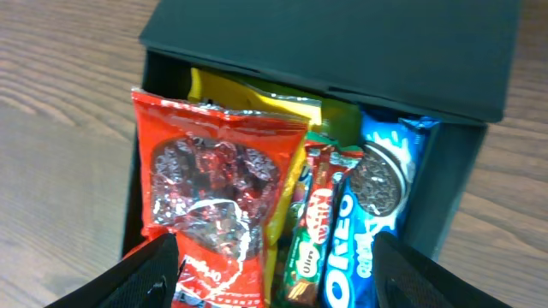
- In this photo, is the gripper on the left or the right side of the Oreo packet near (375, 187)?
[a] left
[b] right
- a
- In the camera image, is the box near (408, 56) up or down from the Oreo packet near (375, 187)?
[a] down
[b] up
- b
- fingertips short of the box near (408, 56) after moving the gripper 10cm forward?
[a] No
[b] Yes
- a
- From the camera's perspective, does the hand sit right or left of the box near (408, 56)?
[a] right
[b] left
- b
